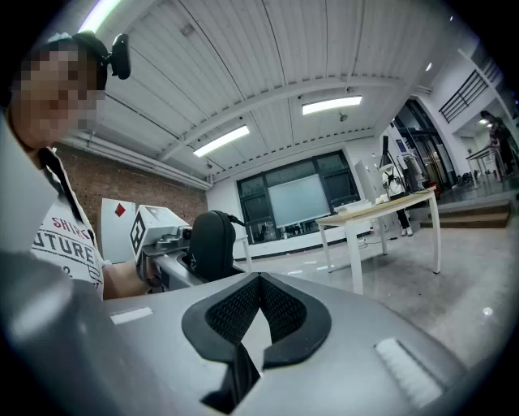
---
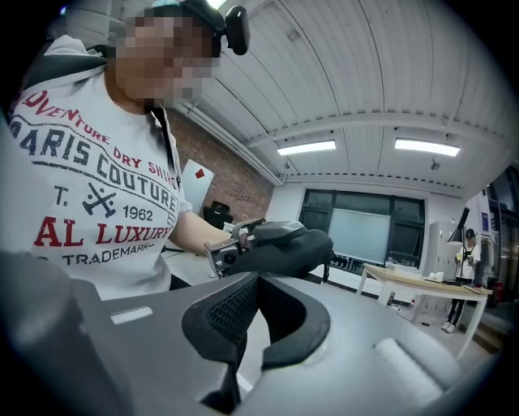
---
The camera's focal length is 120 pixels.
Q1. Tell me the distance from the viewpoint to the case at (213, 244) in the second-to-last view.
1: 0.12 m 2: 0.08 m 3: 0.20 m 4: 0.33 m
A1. 1

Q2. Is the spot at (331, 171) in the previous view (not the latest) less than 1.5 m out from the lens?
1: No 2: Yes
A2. 1

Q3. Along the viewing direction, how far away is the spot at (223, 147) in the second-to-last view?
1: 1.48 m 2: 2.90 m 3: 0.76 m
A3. 2

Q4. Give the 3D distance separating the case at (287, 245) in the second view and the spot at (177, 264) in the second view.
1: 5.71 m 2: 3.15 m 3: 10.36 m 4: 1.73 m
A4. 4

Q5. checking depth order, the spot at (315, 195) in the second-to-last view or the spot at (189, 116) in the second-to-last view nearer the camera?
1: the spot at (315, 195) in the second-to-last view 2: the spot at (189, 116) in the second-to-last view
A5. 2

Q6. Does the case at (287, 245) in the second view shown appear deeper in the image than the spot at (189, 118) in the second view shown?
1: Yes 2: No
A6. 2

